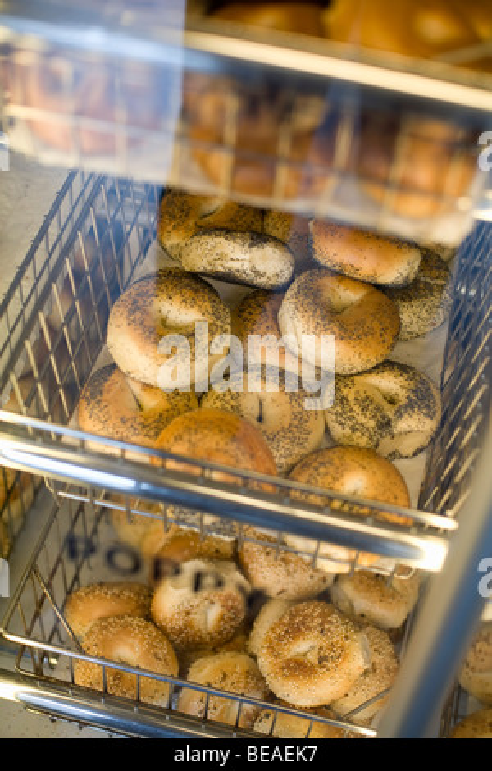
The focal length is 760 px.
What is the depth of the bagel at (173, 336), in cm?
98.6
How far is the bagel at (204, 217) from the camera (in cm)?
114.8
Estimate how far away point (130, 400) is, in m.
0.98
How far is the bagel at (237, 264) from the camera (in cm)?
106.1
